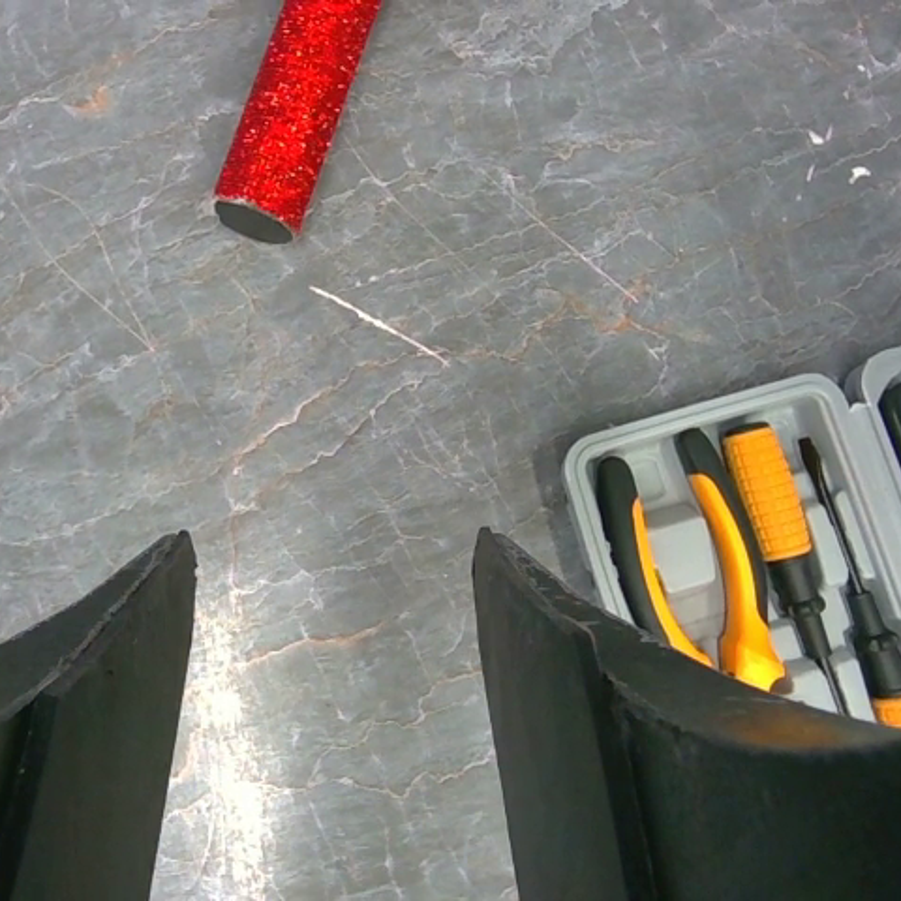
Question: Would a small pan to the left move the screwdriver seen at column 892, row 686 closer to the edge of the picture?
Answer: yes

Question: When the wrist drifts left in the image from above the screwdriver seen at column 892, row 686, is it going away from or toward the pliers seen at column 749, row 657?
Answer: toward

